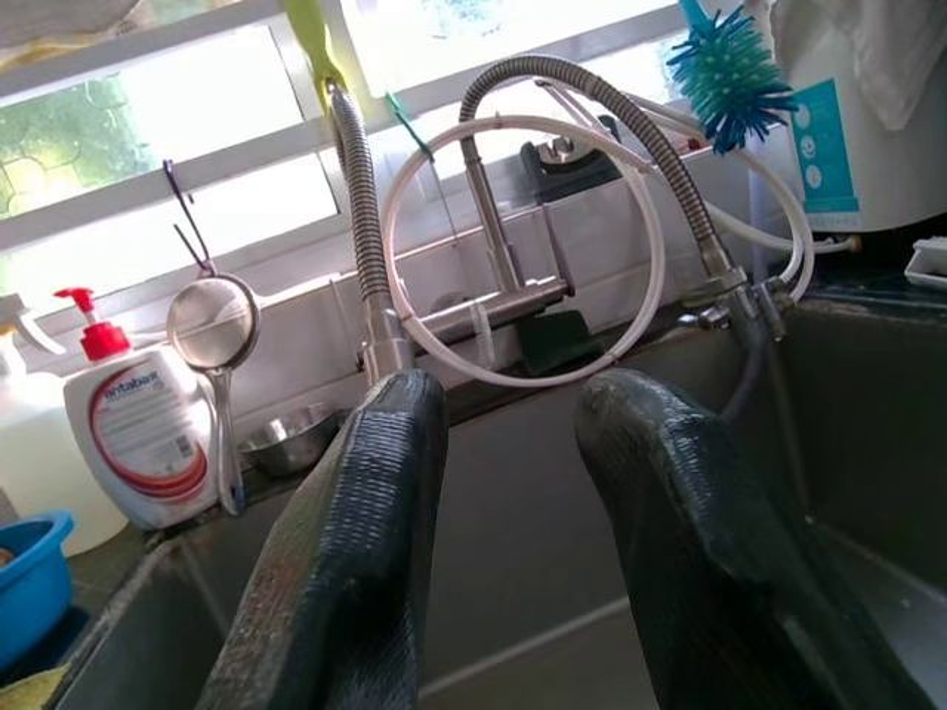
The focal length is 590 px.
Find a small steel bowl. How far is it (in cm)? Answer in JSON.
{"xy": [290, 443], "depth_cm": 46.1}
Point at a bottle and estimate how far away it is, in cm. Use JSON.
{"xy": [139, 410], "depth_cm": 43.5}
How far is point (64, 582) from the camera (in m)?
0.353
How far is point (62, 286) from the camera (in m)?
0.545
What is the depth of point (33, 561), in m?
0.324
